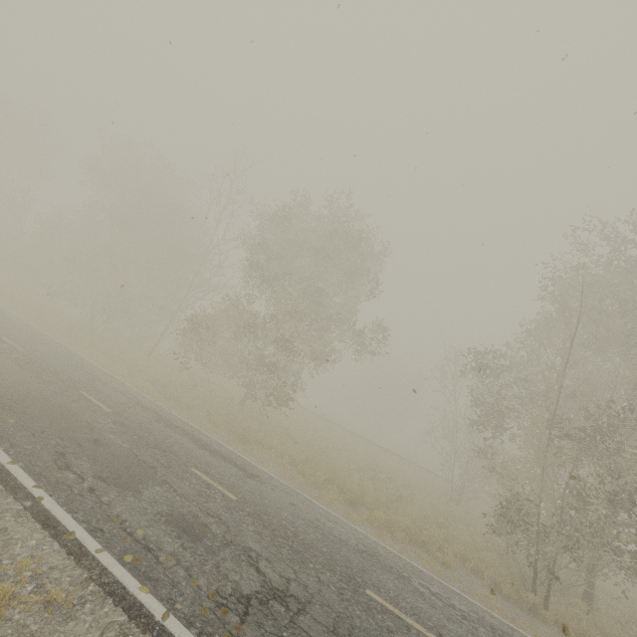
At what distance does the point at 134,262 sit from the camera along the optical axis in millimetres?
28031

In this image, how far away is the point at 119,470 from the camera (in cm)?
681

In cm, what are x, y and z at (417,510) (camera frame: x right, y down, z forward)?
(469, 908, 1509)

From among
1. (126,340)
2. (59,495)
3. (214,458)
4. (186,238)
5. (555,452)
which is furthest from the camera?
(186,238)

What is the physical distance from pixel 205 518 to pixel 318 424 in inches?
1125

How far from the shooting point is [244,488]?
28.8 feet

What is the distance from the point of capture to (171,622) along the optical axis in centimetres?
405

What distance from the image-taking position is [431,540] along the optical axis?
11.8 meters

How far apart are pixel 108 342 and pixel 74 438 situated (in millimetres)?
18254

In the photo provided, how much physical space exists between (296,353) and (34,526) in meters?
13.1

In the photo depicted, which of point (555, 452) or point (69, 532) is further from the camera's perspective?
point (555, 452)

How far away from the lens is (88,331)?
22297mm

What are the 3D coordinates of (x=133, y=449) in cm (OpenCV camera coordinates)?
(-464, 329, 800)

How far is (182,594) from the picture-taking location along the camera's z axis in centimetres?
451

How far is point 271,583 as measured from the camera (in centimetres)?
549

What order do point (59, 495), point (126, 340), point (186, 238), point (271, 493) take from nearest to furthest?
point (59, 495), point (271, 493), point (126, 340), point (186, 238)

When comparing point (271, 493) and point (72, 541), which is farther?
point (271, 493)

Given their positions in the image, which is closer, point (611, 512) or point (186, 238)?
point (611, 512)

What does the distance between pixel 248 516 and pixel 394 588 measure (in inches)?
145

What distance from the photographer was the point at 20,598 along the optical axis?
366 cm

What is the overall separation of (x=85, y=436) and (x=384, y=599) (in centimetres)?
758

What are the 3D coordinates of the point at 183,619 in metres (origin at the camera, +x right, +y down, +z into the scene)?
(-1.76, 3.93, 4.16)
